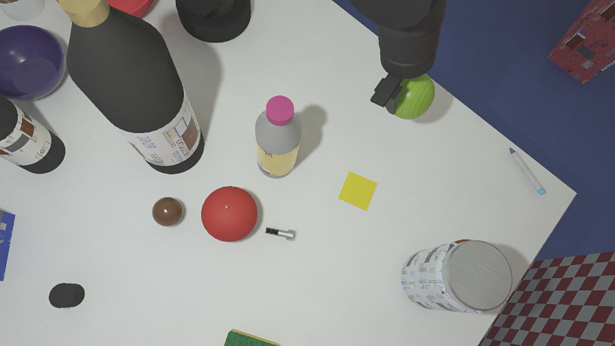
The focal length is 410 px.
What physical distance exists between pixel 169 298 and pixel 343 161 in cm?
30.7

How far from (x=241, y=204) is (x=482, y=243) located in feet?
0.933

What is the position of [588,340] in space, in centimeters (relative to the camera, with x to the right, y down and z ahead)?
(41.0, 24.5, 59.3)

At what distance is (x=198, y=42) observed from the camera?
2.109 ft

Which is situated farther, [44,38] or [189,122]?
[44,38]

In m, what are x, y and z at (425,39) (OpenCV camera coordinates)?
(0.112, -0.127, 0.385)

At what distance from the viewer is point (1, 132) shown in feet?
1.464

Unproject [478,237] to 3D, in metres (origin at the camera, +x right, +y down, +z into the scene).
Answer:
(0.251, 0.094, 0.596)

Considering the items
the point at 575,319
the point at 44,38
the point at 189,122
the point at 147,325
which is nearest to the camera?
the point at 189,122

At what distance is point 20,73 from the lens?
0.596 m

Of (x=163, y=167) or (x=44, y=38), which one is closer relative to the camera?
(x=163, y=167)

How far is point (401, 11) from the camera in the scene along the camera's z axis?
322mm

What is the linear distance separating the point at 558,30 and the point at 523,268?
4.600ft

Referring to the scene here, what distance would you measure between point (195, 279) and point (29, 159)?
258 millimetres

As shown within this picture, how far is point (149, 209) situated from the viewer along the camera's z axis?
56.2 centimetres

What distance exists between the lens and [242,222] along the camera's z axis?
20.04 inches

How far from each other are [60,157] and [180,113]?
0.236m

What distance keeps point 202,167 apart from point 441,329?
401 millimetres

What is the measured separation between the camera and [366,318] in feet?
1.800

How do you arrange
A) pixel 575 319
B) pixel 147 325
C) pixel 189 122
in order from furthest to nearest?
1. pixel 575 319
2. pixel 147 325
3. pixel 189 122

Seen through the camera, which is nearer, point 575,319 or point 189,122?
point 189,122

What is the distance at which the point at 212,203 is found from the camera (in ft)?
1.672

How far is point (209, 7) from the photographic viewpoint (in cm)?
55.3
